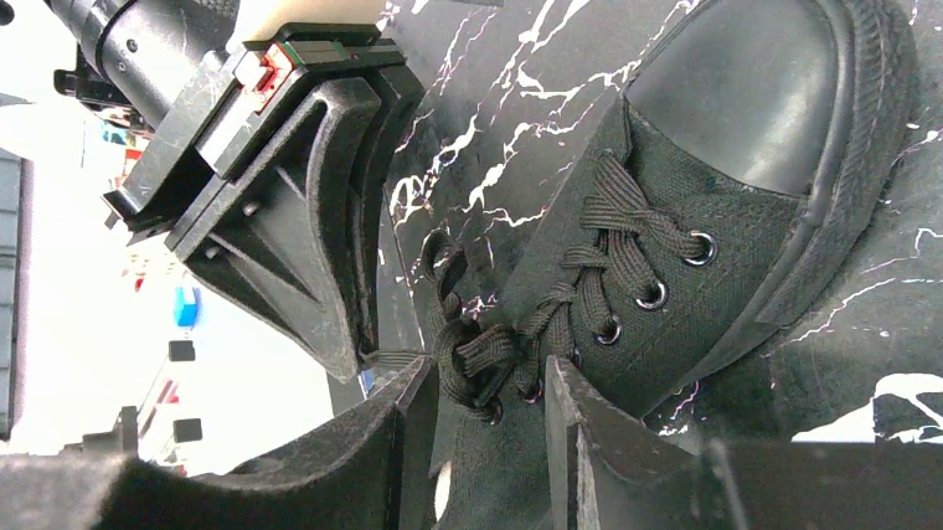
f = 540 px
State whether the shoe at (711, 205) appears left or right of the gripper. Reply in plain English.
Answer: In this image, the shoe at (711, 205) sits on the gripper's right.
